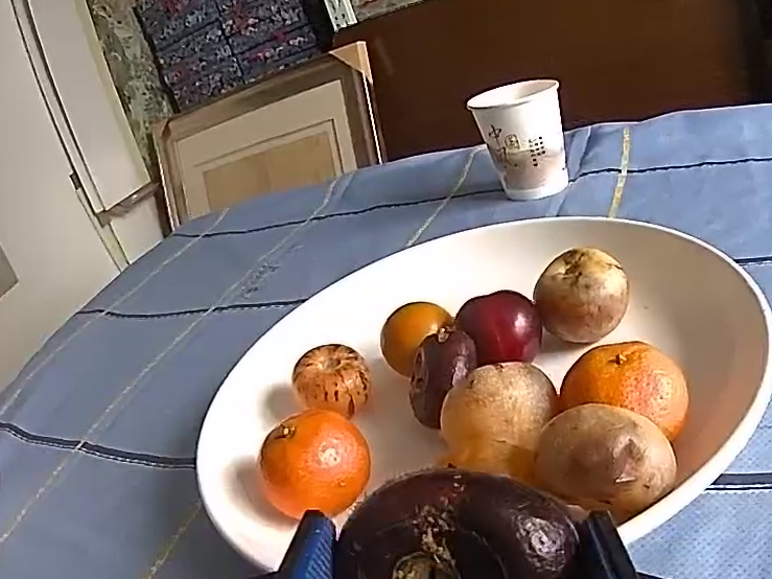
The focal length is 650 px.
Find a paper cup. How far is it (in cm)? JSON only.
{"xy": [516, 115], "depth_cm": 45.3}
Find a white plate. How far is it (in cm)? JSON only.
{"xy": [696, 304], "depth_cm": 28.5}
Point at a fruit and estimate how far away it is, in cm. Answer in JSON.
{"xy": [458, 577], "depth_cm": 10.1}
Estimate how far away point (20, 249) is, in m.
1.229
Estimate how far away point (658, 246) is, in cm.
31.6
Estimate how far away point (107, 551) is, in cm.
28.6
